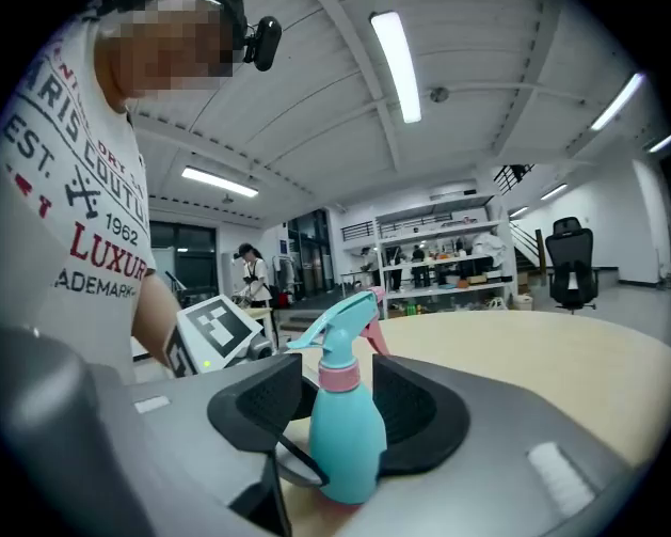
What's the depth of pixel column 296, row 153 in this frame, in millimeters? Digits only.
2125
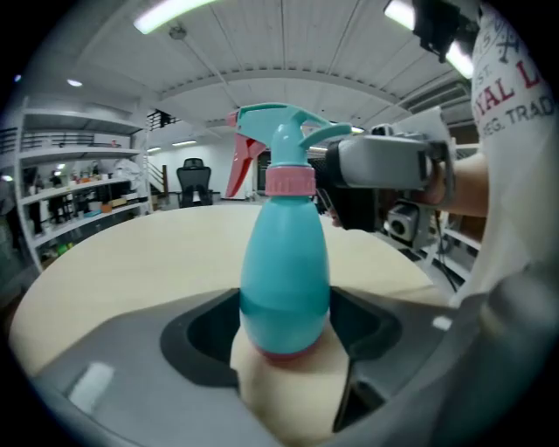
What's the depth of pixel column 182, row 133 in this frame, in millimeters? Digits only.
3913
